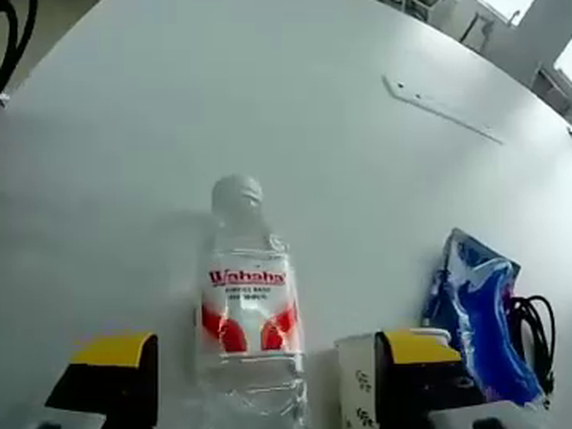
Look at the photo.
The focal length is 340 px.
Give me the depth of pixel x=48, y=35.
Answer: roughly 133.1 cm
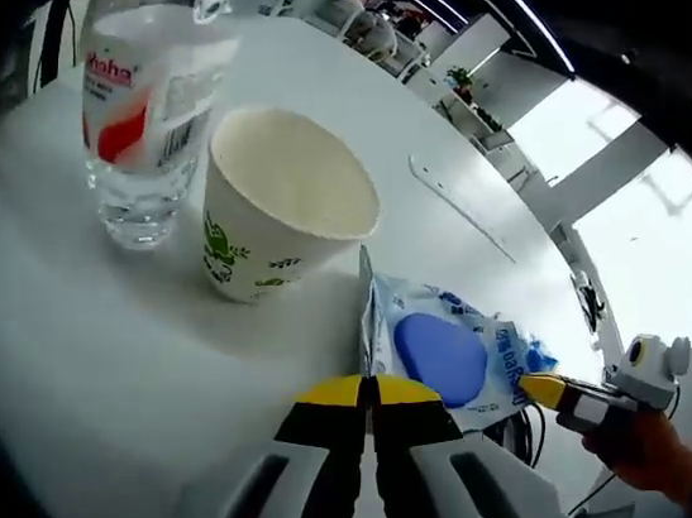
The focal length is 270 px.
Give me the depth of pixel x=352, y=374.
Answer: roughly 15.3 cm
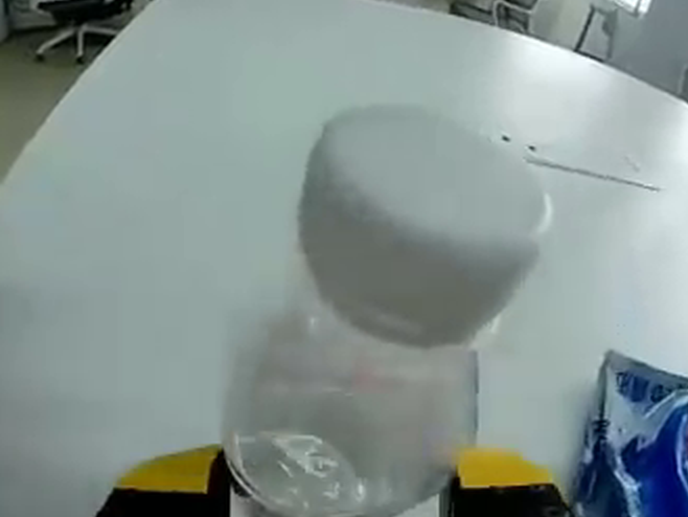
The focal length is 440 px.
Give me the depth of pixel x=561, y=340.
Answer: roughly 27.0 cm
